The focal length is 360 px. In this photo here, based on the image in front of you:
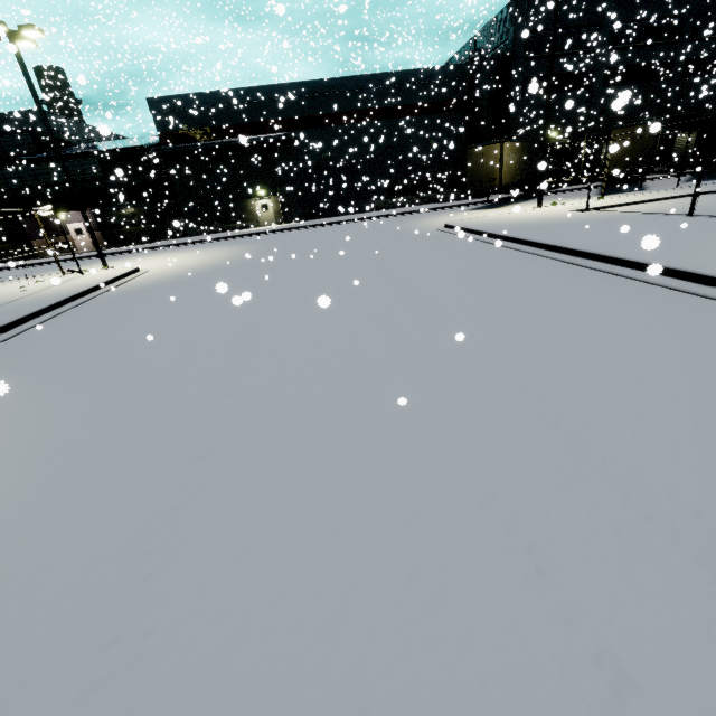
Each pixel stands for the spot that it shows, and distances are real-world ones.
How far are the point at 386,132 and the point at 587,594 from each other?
3798 cm

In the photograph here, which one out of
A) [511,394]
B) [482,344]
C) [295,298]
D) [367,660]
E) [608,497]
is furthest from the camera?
[295,298]

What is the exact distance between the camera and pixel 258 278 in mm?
12617

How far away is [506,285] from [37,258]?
135 ft

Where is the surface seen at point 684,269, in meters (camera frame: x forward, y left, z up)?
(6.82, -6.22, 1.70)

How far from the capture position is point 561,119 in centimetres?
3428

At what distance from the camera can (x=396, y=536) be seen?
106 inches

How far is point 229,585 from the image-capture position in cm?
250

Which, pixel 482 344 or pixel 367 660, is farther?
pixel 482 344

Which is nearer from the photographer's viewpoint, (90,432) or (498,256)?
(90,432)

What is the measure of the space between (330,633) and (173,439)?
294 cm

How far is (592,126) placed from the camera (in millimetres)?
34750

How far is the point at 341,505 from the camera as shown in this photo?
3027mm

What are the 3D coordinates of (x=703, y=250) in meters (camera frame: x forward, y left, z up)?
(7.95, -7.66, 2.40)

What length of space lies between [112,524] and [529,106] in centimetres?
4328

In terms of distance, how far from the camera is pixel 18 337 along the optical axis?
926cm

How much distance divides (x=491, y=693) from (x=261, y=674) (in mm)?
1240

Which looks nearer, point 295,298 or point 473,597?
point 473,597

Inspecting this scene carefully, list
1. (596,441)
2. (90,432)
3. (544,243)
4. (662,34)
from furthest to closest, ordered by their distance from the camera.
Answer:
(662,34) > (544,243) > (90,432) > (596,441)

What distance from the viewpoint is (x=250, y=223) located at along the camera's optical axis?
1357 inches

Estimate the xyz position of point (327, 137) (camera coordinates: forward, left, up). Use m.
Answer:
(32.47, 2.79, 20.04)

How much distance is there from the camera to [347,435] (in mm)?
3869

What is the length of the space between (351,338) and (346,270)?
20.3ft
